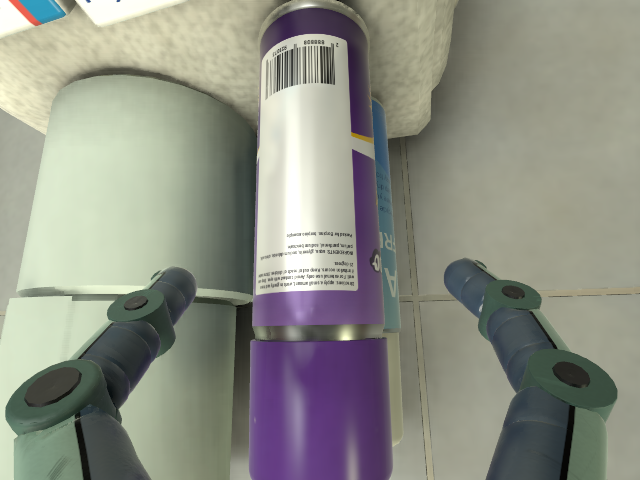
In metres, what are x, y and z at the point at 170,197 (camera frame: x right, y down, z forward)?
(-0.067, -0.019, 0.156)

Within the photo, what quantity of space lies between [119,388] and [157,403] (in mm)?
94

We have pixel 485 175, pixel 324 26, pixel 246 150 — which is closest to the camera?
pixel 324 26

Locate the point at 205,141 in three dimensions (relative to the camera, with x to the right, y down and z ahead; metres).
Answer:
(-0.056, -0.049, 0.172)

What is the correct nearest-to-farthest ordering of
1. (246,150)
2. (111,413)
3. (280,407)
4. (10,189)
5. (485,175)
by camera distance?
(111,413) < (280,407) < (246,150) < (485,175) < (10,189)

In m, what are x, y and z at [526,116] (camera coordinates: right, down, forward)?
(0.138, -0.083, 0.233)

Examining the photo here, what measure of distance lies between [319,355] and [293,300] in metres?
0.017

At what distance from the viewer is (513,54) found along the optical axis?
24.6 cm

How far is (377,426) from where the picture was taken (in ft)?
0.331

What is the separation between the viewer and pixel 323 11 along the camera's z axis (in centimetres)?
12.9

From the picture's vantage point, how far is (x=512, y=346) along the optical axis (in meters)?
0.063

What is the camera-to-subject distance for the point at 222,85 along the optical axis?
175mm

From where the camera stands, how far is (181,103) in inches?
6.63

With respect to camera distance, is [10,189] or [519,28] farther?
[10,189]

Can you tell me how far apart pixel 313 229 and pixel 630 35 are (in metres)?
0.272

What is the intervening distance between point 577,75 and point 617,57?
2.6 cm

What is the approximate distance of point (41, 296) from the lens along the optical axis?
0.472ft

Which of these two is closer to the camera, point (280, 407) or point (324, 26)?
point (280, 407)

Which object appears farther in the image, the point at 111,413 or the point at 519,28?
the point at 519,28

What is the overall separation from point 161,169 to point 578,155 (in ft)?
0.799

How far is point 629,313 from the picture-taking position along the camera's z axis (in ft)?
0.637

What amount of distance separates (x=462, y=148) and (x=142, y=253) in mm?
207

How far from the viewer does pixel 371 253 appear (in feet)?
0.377
